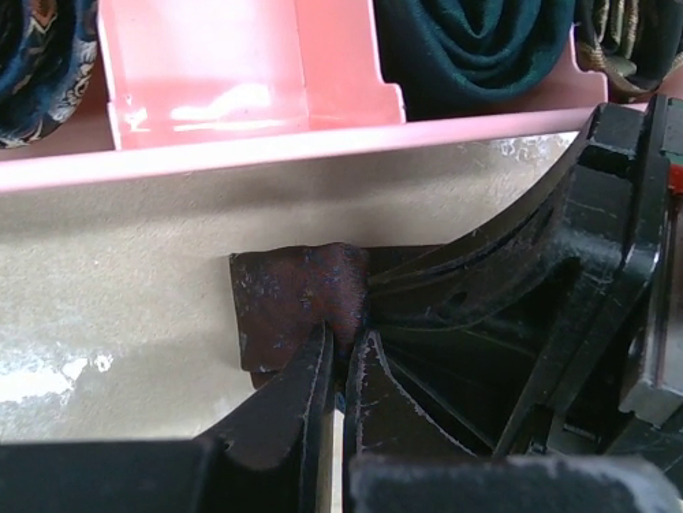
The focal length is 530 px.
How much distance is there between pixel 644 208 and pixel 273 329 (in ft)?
0.358

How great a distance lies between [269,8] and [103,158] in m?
0.109

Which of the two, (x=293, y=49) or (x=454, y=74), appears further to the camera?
(x=293, y=49)

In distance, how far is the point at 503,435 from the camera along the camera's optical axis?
0.417ft

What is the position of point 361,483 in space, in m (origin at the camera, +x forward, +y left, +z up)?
(0.032, -0.001, -0.014)

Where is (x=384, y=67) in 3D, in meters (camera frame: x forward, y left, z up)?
(0.135, -0.011, 0.048)

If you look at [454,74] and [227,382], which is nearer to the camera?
[454,74]

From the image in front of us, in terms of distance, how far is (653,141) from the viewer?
101 millimetres

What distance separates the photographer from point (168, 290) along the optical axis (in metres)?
0.183

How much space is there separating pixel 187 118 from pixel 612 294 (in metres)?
0.141

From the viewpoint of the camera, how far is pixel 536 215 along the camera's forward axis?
10.7 centimetres

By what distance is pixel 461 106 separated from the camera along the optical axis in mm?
134

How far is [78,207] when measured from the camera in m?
0.172

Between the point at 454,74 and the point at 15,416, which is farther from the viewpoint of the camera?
the point at 15,416

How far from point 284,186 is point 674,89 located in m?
0.134

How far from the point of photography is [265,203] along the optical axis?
190 mm

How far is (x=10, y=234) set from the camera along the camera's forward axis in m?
0.167

